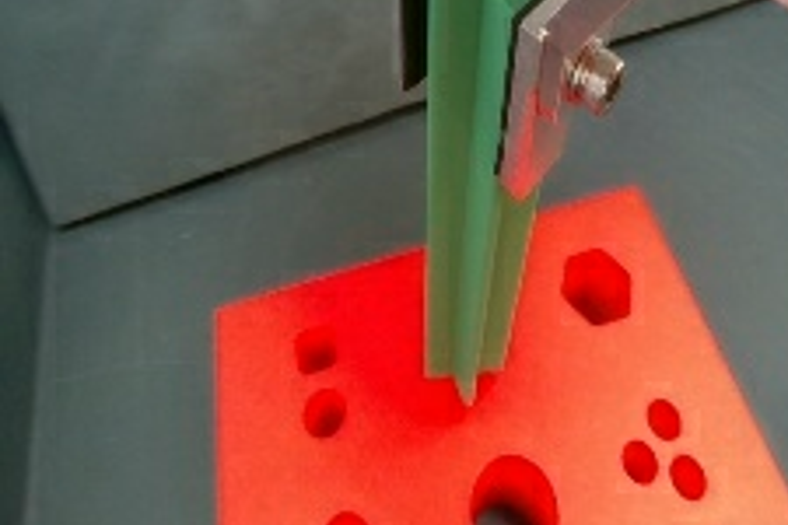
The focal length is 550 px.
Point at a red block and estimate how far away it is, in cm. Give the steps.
Pixel: (656, 505)
Endpoints: (218, 425), (754, 425)
Size in the image = 754 - 218 = 536 px
Physical size ≈ 23.8 cm
Depth = focal length · physical size / size in the image = 550 · 23.8 / 536 = 24.4 cm
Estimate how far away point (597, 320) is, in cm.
31.0
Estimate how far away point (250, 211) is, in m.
0.365
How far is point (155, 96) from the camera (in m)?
0.358
